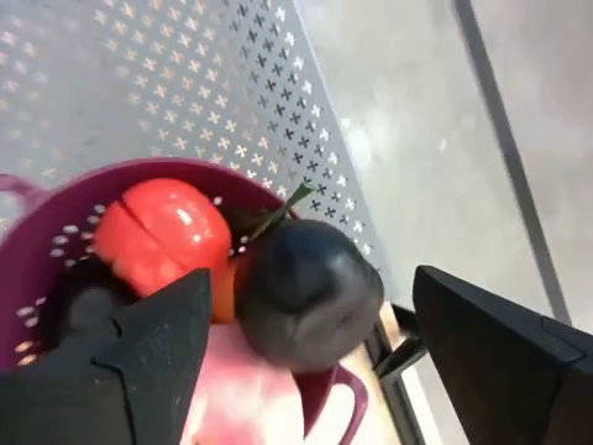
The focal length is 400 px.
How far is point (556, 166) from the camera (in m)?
1.606
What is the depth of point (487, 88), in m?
1.502
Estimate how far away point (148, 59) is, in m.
0.231
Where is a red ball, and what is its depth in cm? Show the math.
Location: (158, 235)
Edge pixels: (99, 256), (218, 211)
Size in pixels = √((218 - 99)² + (256 - 211)²) = 127 px
Physical size ≈ 5.2 cm
Depth = focal length · physical size / size in pixels = 400 · 5.2 / 127 = 16.4 cm
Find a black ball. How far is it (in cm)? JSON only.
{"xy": [305, 297], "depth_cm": 13.5}
